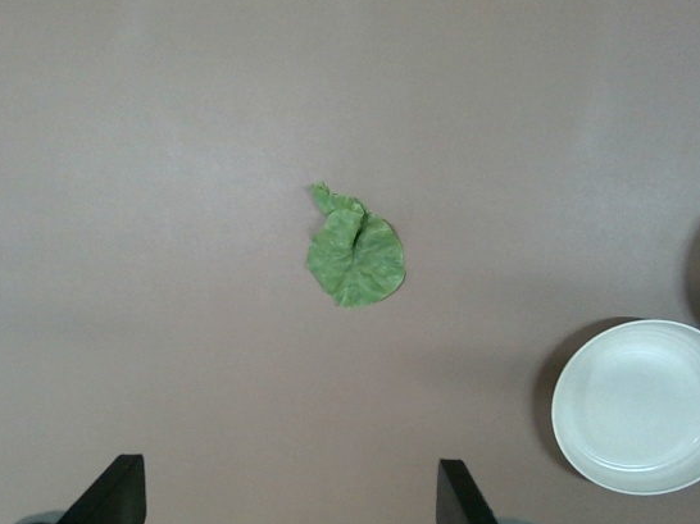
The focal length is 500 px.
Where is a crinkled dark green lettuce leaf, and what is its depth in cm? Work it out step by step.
Position in the image: (354, 255)
Edge pixels: (352, 307), (360, 202)
Size in the image = √((360 - 352)² + (307 - 202)²) = 105 px
Real size ≈ 11.9 cm
Depth = focal length · real size / size in the image = 500 · 11.9 / 105 = 56.7 cm
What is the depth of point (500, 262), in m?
0.553
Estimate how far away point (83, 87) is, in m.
0.576
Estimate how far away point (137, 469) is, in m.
0.145
